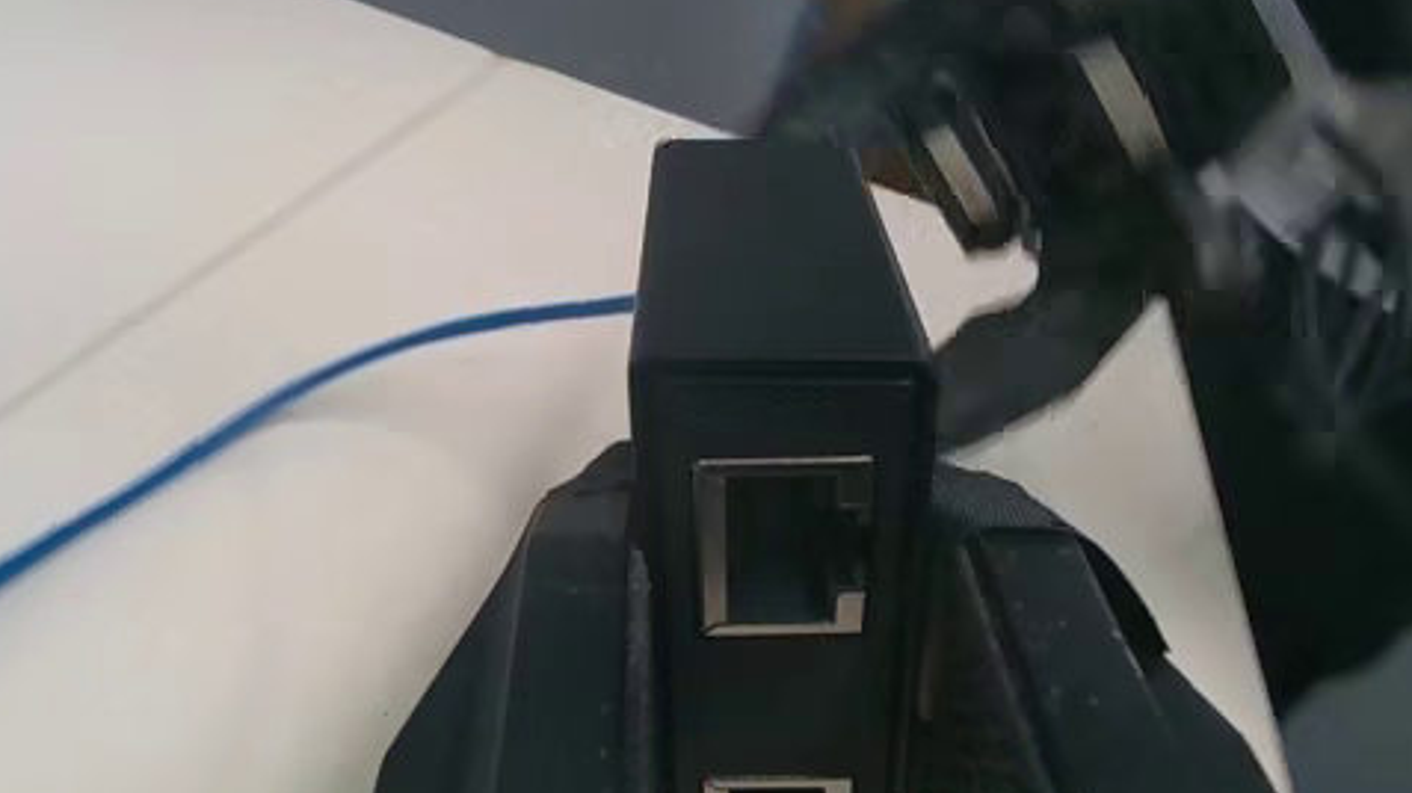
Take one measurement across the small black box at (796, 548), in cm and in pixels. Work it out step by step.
Actual size: about 1.8 cm
Endpoints: (646, 548), (919, 548)
Apparent size = 919 - 646 = 273 px
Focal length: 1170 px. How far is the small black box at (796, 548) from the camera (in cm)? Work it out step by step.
Depth = focal length * actual size / apparent size = 1170 * 1.8 / 273 = 7.7 cm
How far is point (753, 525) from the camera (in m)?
0.08
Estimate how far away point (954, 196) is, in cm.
19.6
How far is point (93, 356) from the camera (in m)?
0.35
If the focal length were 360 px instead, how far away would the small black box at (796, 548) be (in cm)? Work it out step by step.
Depth = focal length * actual size / apparent size = 360 * 1.8 / 273 = 2.4 cm
